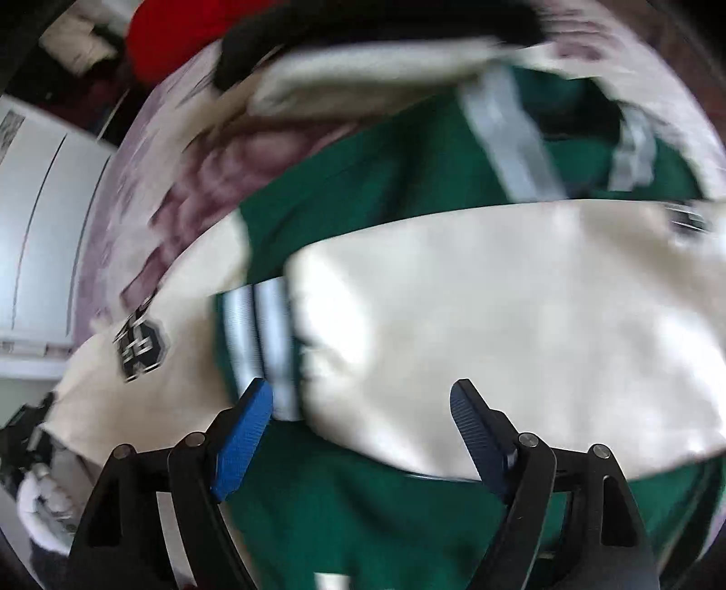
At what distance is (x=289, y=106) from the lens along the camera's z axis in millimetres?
208

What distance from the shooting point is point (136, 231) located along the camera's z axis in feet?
0.937

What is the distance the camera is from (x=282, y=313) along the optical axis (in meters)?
0.171

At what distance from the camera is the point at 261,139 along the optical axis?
235mm

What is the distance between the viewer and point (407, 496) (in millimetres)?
143

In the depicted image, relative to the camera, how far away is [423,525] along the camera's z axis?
134 millimetres

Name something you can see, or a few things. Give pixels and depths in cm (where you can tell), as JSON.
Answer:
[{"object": "cream sleeve", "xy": [499, 327], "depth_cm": 14.9}, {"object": "white cabinet", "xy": [41, 218]}, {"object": "striped cuff", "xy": [263, 345], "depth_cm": 16.9}]

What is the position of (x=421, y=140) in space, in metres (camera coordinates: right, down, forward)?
(0.042, -0.117, 0.169)

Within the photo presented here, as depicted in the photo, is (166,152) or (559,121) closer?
(559,121)

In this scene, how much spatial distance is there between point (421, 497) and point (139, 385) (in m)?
0.314

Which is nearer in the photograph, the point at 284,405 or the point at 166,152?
the point at 284,405

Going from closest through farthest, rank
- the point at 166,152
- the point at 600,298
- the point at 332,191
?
the point at 600,298
the point at 332,191
the point at 166,152

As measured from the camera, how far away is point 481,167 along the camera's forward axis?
0.516 feet

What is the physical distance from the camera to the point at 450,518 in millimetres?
132

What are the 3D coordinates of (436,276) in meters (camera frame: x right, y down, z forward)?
(0.044, -0.017, 0.161)

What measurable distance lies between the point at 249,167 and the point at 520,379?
0.287m

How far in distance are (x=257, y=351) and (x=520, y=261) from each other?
175 millimetres

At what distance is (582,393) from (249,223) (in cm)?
27.2
